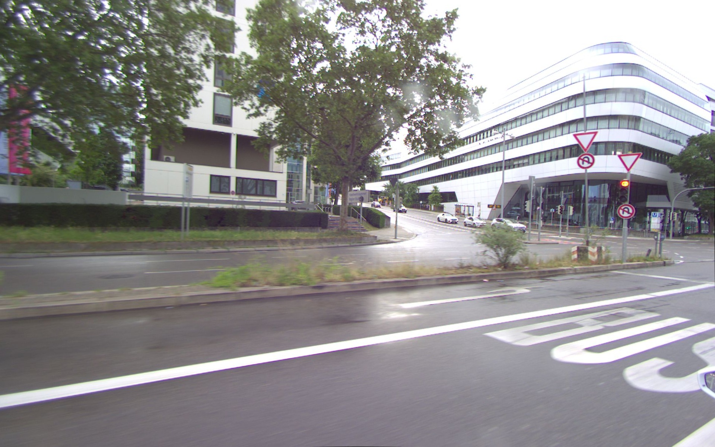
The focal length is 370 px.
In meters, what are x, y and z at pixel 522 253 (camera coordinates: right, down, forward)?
(5.67, 0.93, 12.85)

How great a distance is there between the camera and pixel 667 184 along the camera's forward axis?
62075 mm

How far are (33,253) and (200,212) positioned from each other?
417 inches

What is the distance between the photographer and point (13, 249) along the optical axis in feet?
45.7

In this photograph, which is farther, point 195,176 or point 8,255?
point 195,176

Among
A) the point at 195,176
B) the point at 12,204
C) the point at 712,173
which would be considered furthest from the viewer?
the point at 712,173

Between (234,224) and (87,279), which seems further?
(234,224)

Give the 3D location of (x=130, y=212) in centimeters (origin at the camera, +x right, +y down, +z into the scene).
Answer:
(-1396, -80, 2224)

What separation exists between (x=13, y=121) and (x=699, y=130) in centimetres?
9149

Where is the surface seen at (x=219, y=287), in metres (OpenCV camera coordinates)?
(-2.65, 1.10, 6.91)

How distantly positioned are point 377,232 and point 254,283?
24.2m

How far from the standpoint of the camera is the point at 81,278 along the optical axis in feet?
29.0

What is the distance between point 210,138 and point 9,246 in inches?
907

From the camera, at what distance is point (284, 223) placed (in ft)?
90.3

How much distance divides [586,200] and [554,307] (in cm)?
6656

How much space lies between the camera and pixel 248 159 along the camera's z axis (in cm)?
3726

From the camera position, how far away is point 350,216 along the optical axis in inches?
1511

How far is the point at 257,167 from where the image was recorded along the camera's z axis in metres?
37.7

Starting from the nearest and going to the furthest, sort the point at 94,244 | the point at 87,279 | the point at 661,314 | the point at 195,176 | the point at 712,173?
the point at 661,314 → the point at 87,279 → the point at 94,244 → the point at 195,176 → the point at 712,173

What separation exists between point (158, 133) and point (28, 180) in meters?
13.6

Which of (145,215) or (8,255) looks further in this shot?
(145,215)

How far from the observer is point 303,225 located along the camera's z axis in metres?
28.5

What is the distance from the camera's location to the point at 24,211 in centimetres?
1984
